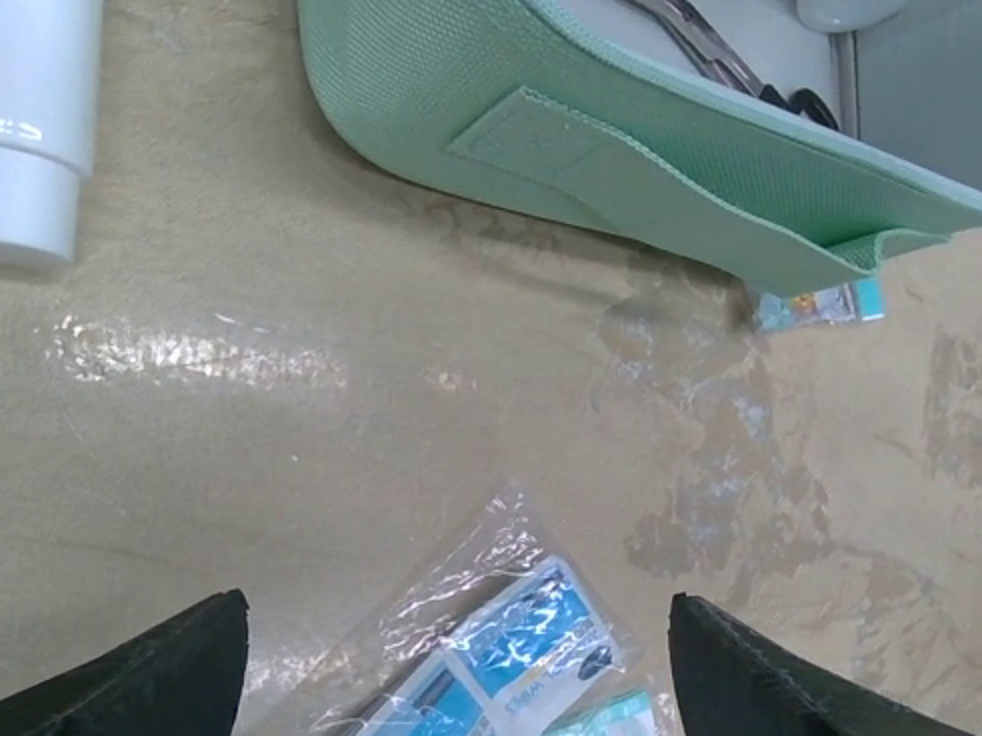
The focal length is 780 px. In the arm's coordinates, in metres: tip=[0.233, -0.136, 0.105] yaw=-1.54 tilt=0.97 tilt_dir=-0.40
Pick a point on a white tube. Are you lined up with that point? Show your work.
White tube: pixel (13, 55)
Where the gripper would land, going straight down: (296, 564)
Gap right in the image ≈ -0.073 m
Gap up in the image ≈ 0.113 m
Image right, in the arm's axes = (cos(yaw), sin(yaw)) = (cos(-1.54), sin(-1.54)) = (0.031, -1.000)
Image up, in the arm's axes = (-sin(yaw), cos(yaw)) = (1.000, 0.031)
Move = gap right × image right + gap up × image up = -0.073 × (0.031, -1.000) + 0.113 × (1.000, 0.031) = (0.111, 0.077) m
New position = tip + move = (0.233, -0.136) + (0.111, 0.077) = (0.344, -0.059) m
Distance to move = √(0.111² + 0.077²) = 0.135 m
Lined up (within 0.02 m)? 0.135 ≥ 0.02, so no
